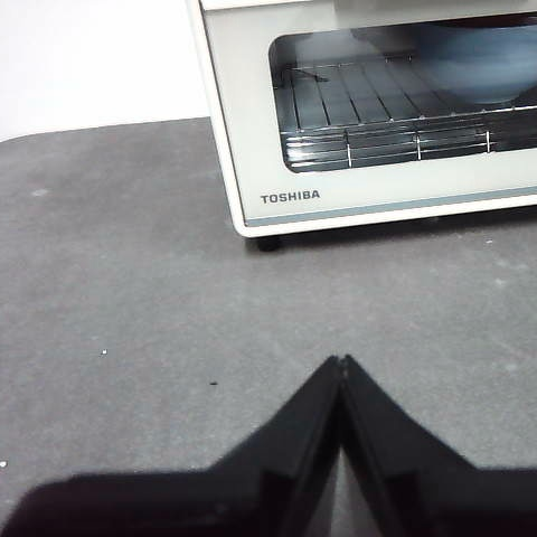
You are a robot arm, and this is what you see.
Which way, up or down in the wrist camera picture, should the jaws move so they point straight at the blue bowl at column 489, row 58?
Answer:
Up.
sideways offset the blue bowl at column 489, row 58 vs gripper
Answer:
Right by 3.7 in.
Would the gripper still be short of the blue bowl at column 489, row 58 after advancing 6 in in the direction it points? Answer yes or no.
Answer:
Yes.
